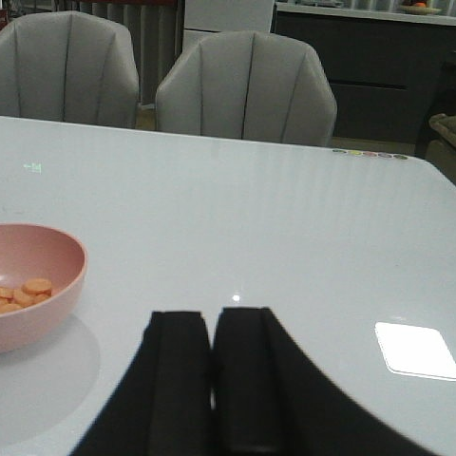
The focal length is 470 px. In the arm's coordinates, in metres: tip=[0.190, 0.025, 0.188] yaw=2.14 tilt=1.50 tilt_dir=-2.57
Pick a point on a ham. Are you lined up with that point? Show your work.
Ham: pixel (9, 296)
Going straight down, the gripper lands at: (212, 345)
Offset right in the picture ≈ -0.162 m
Offset up in the picture ≈ 0.234 m
Picture right, in the arm's axes = (cos(yaw), sin(yaw)) = (cos(2.14), sin(2.14)) = (-0.539, 0.842)
Picture up, in the arm's axes = (-sin(yaw), cos(yaw)) = (-0.842, -0.539)
Move = offset right * picture right + offset up * picture up = -0.162 * (-0.539, 0.842) + 0.234 * (-0.842, -0.539) = (-0.110, -0.263) m
New position = tip + move = (0.190, 0.025) + (-0.110, -0.263) = (0.080, -0.238) m
Length of the move = sqrt((-0.110)^2 + (-0.263)^2) = 0.285 m
Lined up (within 0.02 m)? 0.285 >= 0.02, so no
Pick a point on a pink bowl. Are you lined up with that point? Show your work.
Pink bowl: pixel (4, 332)
Going straight down, the gripper lands at: (212, 345)
Offset right in the picture ≈ -0.132 m
Offset up in the picture ≈ 0.157 m
Picture right, in the arm's axes = (cos(yaw), sin(yaw)) = (cos(2.14), sin(2.14)) = (-0.539, 0.842)
Picture up, in the arm's axes = (-sin(yaw), cos(yaw)) = (-0.842, -0.539)
Move = offset right * picture right + offset up * picture up = -0.132 * (-0.539, 0.842) + 0.157 * (-0.842, -0.539) = (-0.061, -0.196) m
New position = tip + move = (0.190, 0.025) + (-0.061, -0.196) = (0.129, -0.171) m
Length of the move = sqrt((-0.061)^2 + (-0.196)^2) = 0.205 m
Lined up (within 0.02 m)? 0.205 >= 0.02, so no
